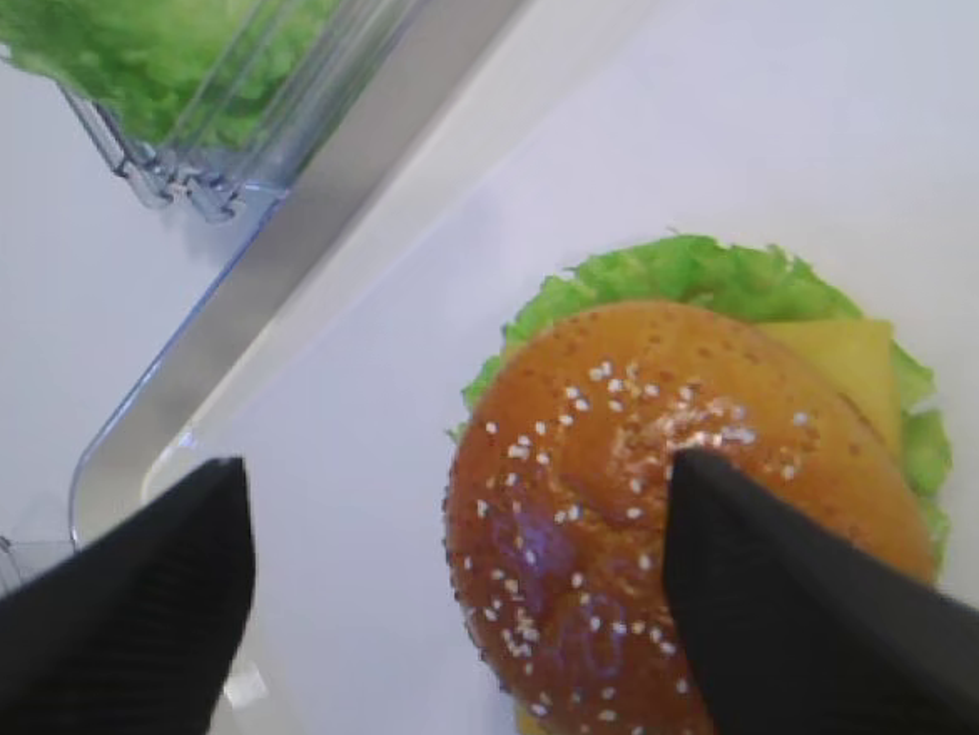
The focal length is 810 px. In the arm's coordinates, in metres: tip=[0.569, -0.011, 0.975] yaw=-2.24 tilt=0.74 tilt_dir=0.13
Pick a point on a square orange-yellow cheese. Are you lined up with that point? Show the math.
Square orange-yellow cheese: at (849, 351)
Where the gripper would land if lowered straight down: (561, 524)
Gap right in the picture ≈ 0.046 m
Gap up in the picture ≈ 0.032 m
Picture right, in the arm's axes = (cos(yaw), sin(yaw)) = (cos(-2.24), sin(-2.24)) = (-0.620, -0.784)
Picture up, in the arm's axes = (-sin(yaw), cos(yaw)) = (0.784, -0.620)
Move = gap right × picture right + gap up × picture up = 0.046 × (-0.620, -0.784) + 0.032 × (0.784, -0.620) = (-0.003, -0.056) m
Target = tip + move = (0.569, -0.011) + (-0.003, -0.056) = (0.566, -0.067) m
Distance to move = √((-0.003)² + (-0.056)²) = 0.056 m
Lined up (within 0.02 m)? 0.056 ≥ 0.02, so no
